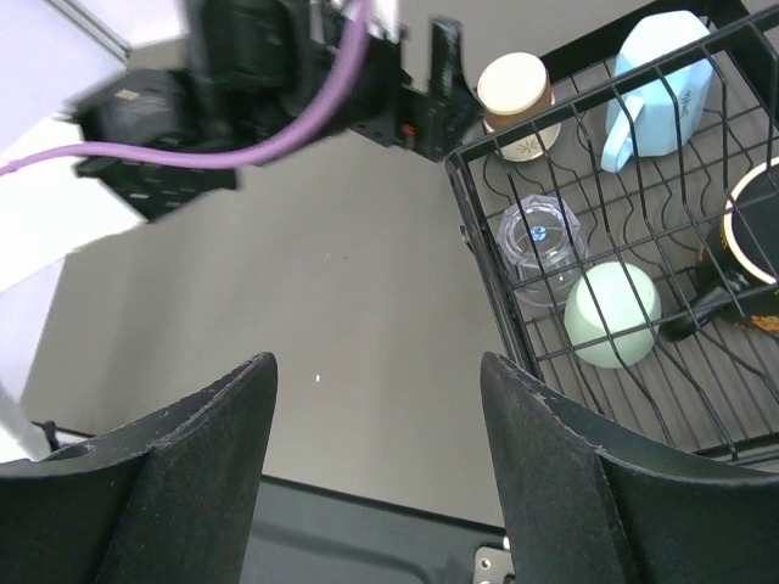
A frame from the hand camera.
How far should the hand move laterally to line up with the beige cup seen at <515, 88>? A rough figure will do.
Best guess: 124 mm to the right.
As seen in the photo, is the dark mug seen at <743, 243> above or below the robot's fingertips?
The dark mug seen at <743, 243> appears above the robot's fingertips in the photo.
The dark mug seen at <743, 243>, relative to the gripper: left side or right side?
Going by the photo, right.
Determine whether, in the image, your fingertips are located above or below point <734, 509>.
The fingertips appear above point <734, 509> in the image.
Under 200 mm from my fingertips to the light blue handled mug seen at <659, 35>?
no
